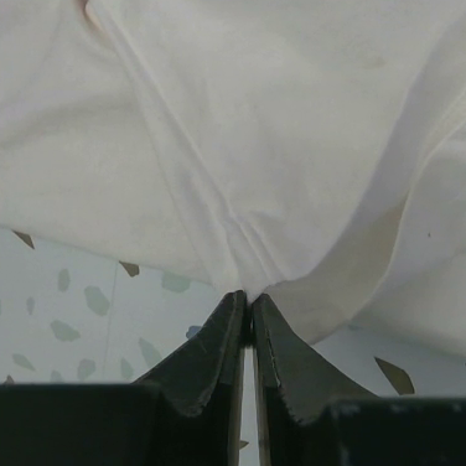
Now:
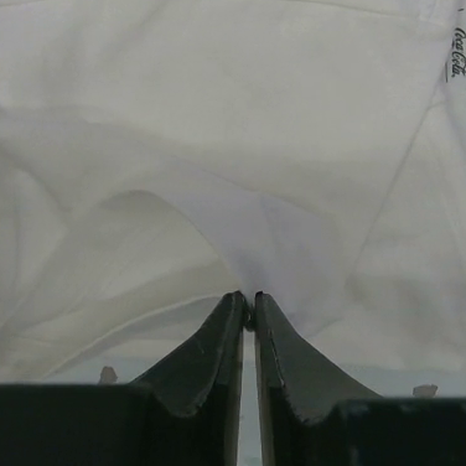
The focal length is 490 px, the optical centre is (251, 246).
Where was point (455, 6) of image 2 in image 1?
out of view
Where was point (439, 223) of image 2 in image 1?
out of view
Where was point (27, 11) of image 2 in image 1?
out of view
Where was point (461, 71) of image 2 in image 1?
out of view
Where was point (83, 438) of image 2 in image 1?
on the gripper
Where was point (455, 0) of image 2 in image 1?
out of view
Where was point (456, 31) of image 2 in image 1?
out of view
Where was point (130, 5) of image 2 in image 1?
out of view
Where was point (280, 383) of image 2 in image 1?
on the gripper
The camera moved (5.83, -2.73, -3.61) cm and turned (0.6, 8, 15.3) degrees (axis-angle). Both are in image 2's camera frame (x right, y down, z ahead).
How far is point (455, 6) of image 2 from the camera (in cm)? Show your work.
In image 1: out of view, so can't triangulate
Estimated depth ≈ 17.3 cm
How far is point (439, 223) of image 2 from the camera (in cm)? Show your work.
In image 1: out of view, so can't triangulate
Estimated depth ≈ 19.1 cm
